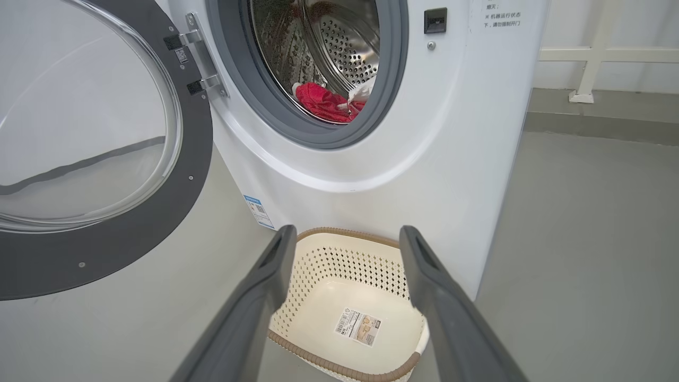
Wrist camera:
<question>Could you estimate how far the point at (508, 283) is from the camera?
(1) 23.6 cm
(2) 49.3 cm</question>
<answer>2</answer>
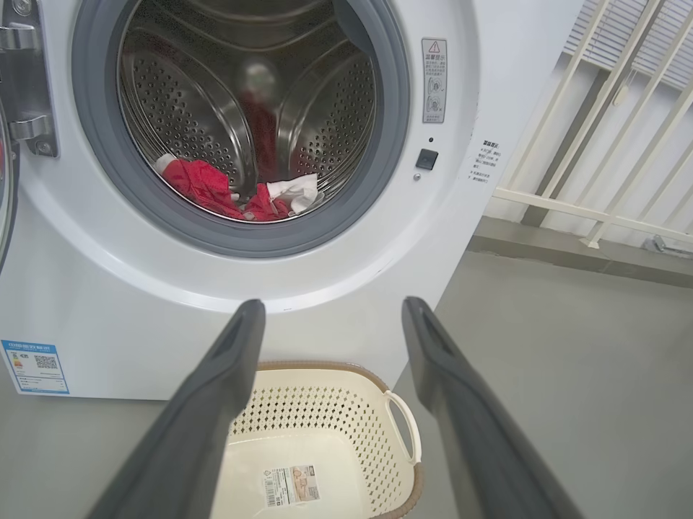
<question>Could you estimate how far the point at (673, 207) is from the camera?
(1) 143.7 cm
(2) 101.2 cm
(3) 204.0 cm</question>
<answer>1</answer>
